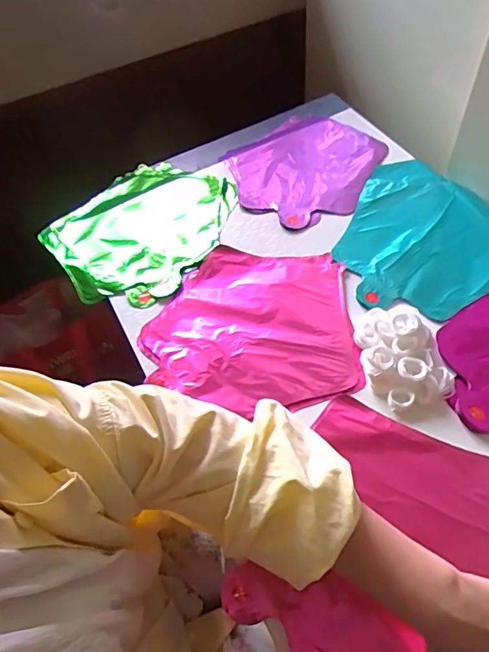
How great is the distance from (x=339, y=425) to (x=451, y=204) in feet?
1.208

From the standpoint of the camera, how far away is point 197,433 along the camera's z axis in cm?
32.6

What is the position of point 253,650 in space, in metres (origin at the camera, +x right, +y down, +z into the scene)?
(0.009, 0.337, 0.481)

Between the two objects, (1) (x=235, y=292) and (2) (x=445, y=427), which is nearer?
(2) (x=445, y=427)

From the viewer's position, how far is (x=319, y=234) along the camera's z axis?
2.023ft

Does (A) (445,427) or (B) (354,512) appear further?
(A) (445,427)

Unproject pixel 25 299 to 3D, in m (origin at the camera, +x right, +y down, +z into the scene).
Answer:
(-0.550, -0.067, 1.163)

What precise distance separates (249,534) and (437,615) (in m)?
0.133

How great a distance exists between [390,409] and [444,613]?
0.642 ft

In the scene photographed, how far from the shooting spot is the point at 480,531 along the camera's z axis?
404 millimetres

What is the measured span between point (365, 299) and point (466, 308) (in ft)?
0.375

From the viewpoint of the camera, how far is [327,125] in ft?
2.483

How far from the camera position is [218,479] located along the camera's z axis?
1.049ft

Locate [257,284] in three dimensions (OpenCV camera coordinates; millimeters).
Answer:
(17, -52, 578)

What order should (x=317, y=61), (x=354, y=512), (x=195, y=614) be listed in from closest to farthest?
(x=354, y=512)
(x=195, y=614)
(x=317, y=61)

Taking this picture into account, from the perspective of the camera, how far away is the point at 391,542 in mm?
319

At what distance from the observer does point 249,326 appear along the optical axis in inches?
21.29

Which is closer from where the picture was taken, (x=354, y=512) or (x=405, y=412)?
(x=354, y=512)

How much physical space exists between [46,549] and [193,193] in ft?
1.791

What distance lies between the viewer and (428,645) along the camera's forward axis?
0.323 m

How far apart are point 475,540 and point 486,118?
0.536 m

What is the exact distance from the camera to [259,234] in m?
0.629

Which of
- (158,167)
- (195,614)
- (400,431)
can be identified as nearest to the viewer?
(400,431)
